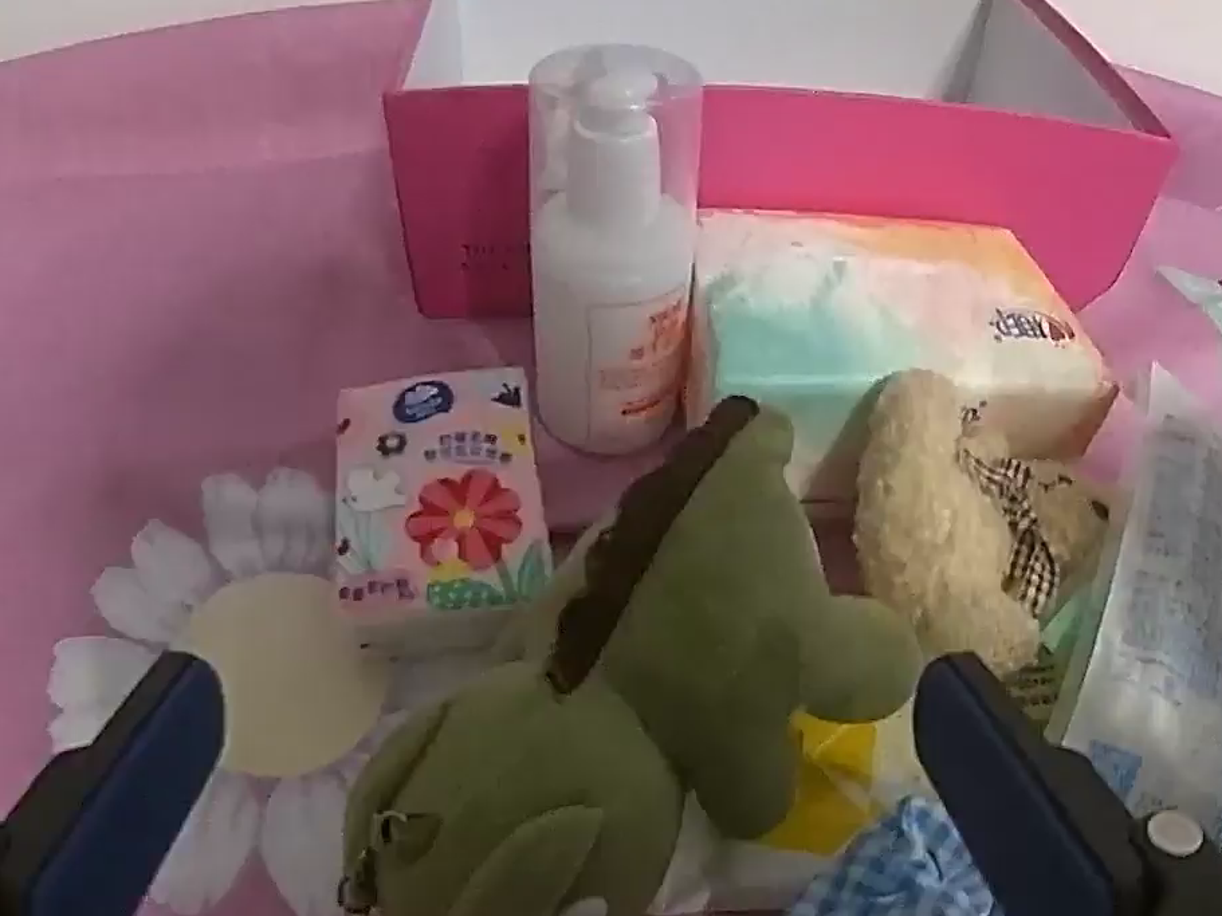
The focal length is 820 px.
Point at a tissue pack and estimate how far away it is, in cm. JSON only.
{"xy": [437, 474], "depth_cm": 20.7}
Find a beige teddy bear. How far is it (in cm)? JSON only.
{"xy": [974, 539], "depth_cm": 18.4}
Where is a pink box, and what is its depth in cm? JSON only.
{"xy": [945, 55], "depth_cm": 37.5}
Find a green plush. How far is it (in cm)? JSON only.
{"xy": [513, 825], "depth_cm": 12.0}
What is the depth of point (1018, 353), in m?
0.205
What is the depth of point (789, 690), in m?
0.149
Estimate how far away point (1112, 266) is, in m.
0.277
